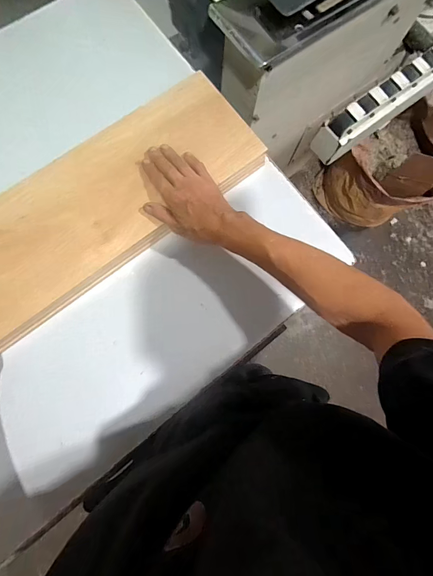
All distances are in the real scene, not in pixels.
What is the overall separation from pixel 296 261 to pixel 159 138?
0.931 feet

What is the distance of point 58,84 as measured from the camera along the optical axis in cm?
63.8

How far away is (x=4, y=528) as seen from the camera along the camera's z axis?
48.9 centimetres

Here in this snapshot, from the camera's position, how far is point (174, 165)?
0.48 meters

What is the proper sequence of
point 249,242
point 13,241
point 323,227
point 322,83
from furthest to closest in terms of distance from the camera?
1. point 322,83
2. point 323,227
3. point 13,241
4. point 249,242

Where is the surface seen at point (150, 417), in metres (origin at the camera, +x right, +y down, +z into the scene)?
(-0.095, 0.186, 0.507)

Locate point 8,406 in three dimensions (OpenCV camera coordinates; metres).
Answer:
(-0.285, 0.161, 0.489)

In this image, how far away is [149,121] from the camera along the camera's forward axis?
1.631 ft

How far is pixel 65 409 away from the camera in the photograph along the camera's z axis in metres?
0.49

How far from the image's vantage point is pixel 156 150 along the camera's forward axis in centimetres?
49.0

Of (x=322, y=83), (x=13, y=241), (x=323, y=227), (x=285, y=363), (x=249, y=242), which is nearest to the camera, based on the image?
(x=249, y=242)

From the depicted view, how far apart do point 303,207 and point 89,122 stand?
482mm

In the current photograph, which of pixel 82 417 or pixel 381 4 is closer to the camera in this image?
pixel 82 417

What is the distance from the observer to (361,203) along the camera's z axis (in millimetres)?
1178

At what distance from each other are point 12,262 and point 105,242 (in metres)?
0.13

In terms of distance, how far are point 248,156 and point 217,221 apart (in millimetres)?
140

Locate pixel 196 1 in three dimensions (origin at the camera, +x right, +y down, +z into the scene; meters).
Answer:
(-0.041, -0.590, 0.656)

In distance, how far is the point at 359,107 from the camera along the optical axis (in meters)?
0.48

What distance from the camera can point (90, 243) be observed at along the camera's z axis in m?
0.48

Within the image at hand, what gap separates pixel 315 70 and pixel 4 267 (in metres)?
0.67

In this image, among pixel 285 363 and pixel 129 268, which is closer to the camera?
pixel 129 268

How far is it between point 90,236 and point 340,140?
0.40m
